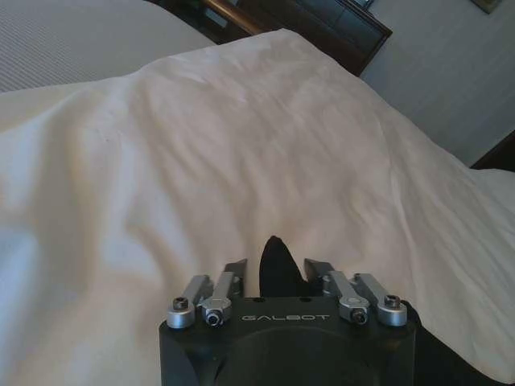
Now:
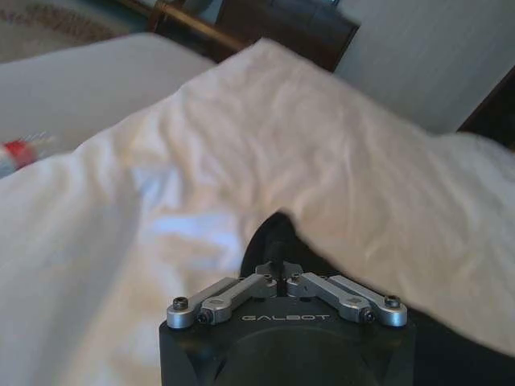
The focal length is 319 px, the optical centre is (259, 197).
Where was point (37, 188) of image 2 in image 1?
out of view
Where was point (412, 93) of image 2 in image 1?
[436, 114]
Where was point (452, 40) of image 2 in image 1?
[488, 62]
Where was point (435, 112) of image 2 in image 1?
[458, 138]
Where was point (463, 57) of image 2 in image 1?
[497, 82]
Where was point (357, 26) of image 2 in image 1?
[388, 33]
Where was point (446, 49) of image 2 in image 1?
[479, 71]
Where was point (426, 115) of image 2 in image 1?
[448, 139]
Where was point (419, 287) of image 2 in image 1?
out of view
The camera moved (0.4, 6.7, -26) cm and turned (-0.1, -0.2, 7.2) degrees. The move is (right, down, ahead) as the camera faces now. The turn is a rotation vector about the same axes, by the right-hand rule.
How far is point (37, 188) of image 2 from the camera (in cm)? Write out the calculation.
In image 1: out of view, so can't triangulate
Estimated depth ~ 29.9 cm
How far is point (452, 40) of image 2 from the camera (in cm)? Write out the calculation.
In image 1: (488, 62)
Lens distortion: small
With the camera's turn undone = (488, 62) rotated by (0.1, 0.2, -7.2) degrees = (471, 33)
Parallax in x = 471 - 452 = 19 px
Pixels from centre = 471 - 259 = 212 px
Depth = (focal length * move right - pixels from centre * move ahead) / parallax = (319 * 0.4 - 212 * (-26)) / 19 = (127.6 - (-5512)) / 19 = 5639.6 / 19 = 296.8 cm
